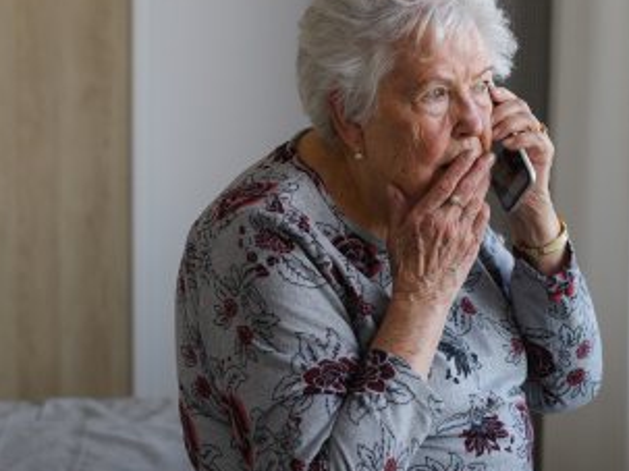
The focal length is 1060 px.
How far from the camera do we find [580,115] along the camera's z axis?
2.46 m

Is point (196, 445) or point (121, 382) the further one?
point (121, 382)

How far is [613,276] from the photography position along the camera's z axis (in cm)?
231

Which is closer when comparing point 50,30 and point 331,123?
point 331,123

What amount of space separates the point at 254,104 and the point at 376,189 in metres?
1.97

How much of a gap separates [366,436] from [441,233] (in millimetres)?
260

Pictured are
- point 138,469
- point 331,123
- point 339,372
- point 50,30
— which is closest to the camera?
point 339,372

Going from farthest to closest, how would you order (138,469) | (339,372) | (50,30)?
(50,30)
(138,469)
(339,372)

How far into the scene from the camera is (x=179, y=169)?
10.5 ft

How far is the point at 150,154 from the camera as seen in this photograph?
10.3ft

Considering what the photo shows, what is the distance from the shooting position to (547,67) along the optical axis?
299 cm

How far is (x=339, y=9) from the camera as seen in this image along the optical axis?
1.27 m

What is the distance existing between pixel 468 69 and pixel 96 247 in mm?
2020

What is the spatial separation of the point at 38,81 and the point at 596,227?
1617 millimetres

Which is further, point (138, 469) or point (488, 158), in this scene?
point (138, 469)

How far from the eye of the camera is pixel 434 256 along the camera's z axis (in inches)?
47.4

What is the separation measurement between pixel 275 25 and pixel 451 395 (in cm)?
216

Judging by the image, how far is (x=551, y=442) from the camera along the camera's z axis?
259 cm

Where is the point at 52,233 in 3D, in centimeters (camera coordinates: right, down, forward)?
(-77, -1, 308)

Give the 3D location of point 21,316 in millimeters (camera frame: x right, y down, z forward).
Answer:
(-872, 241, 3104)

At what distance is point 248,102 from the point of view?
3.23m

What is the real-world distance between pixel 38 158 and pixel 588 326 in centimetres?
202

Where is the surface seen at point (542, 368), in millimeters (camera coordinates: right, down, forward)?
(302, 177, 1451)
